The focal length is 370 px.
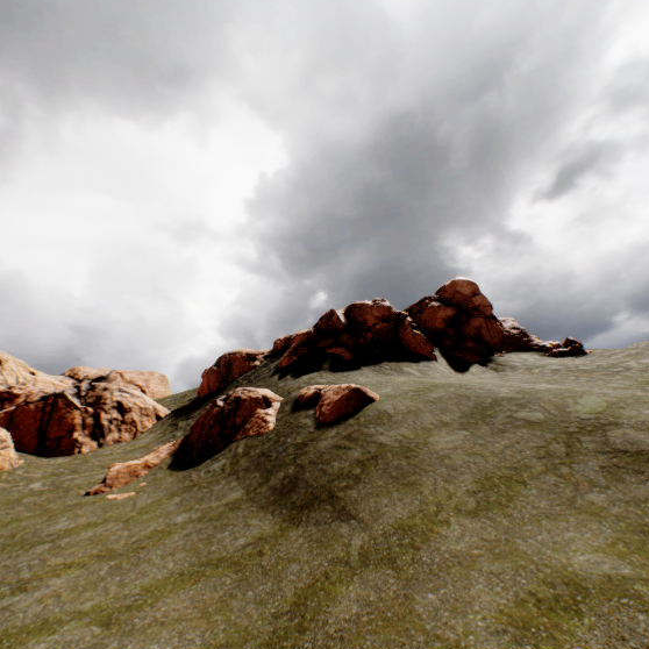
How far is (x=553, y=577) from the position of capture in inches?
284

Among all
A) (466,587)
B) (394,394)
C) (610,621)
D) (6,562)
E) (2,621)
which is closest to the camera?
(610,621)

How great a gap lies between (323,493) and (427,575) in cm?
452

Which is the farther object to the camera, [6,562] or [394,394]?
[394,394]

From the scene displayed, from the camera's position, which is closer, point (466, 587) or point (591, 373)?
point (466, 587)

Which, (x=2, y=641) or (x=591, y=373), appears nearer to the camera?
(x=2, y=641)

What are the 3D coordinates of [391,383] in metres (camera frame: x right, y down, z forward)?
(3.68, 3.31, 20.18)

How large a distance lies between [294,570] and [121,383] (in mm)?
63506

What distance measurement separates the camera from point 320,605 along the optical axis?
7.58m

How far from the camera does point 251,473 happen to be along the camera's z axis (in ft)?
49.3

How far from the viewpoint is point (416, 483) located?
36.3 feet

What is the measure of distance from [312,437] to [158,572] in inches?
277

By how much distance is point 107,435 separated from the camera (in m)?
28.5

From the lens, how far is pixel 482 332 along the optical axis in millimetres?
32291

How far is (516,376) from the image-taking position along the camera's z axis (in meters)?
24.0

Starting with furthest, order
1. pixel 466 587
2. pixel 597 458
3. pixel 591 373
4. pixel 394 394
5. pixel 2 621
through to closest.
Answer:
pixel 591 373, pixel 394 394, pixel 597 458, pixel 2 621, pixel 466 587

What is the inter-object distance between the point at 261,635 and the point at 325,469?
5947 millimetres

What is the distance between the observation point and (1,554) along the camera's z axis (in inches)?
505

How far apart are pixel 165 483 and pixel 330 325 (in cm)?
1570

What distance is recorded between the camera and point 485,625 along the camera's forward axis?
6351mm

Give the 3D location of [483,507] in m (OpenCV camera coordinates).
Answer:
(4.31, 5.01, 9.79)

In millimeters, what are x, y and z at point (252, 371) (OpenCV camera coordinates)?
(-6118, 4196, 32053)

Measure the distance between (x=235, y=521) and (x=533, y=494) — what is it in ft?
30.0
